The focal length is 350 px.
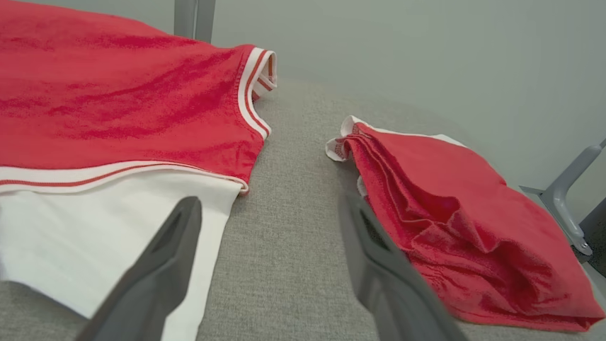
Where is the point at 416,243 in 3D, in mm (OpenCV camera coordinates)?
(64, 42, 207)

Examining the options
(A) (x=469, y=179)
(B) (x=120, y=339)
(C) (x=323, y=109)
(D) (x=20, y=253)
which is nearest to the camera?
(B) (x=120, y=339)

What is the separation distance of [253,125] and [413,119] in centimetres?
23.8

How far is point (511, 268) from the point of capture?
0.744 ft

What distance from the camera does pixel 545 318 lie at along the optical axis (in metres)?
0.24

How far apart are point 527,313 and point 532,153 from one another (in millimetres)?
836

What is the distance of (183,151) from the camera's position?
0.24 meters

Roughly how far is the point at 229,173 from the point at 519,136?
2.855 feet

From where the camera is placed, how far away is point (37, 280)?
0.15 meters

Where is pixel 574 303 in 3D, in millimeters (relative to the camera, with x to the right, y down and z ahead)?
(163, 81, 225)

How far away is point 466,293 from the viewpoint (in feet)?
0.70

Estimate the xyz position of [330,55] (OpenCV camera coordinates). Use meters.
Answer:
(0.055, -0.234, 0.728)

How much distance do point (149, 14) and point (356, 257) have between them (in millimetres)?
693

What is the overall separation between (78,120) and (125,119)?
3.2 centimetres

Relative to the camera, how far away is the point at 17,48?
0.24m

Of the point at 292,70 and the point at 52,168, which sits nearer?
the point at 52,168

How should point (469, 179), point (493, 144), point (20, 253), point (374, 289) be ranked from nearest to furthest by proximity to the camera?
point (374, 289)
point (20, 253)
point (469, 179)
point (493, 144)

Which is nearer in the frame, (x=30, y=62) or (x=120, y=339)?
(x=120, y=339)

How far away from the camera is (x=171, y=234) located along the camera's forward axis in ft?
0.28

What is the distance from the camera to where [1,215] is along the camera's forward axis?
163 millimetres

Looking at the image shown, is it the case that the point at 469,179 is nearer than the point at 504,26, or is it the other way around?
the point at 469,179

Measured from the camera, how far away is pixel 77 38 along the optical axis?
266 mm

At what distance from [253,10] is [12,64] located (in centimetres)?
49.7
